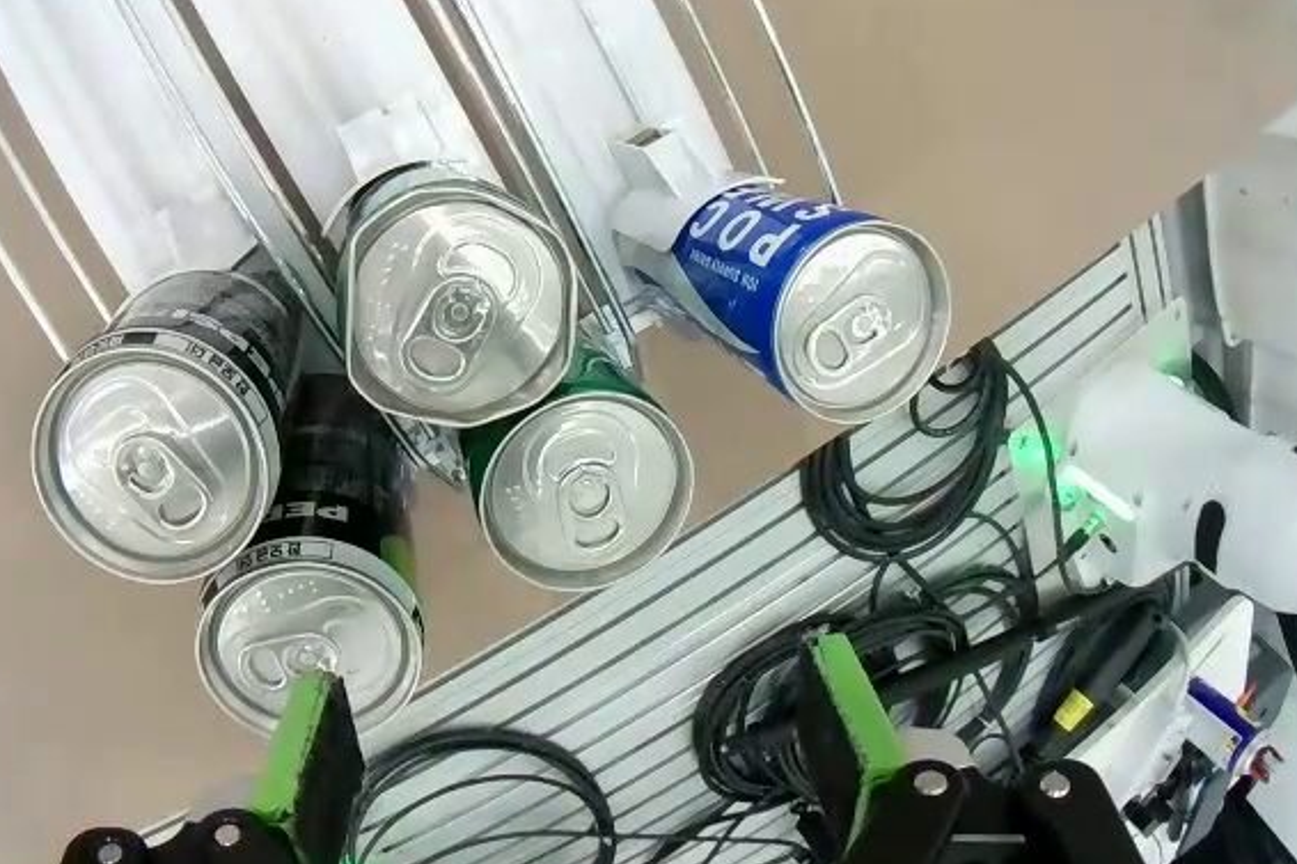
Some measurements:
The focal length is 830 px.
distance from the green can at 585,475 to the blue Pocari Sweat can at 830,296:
7.1 cm.
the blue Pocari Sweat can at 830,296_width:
4.6 cm.
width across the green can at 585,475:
4.9 cm.
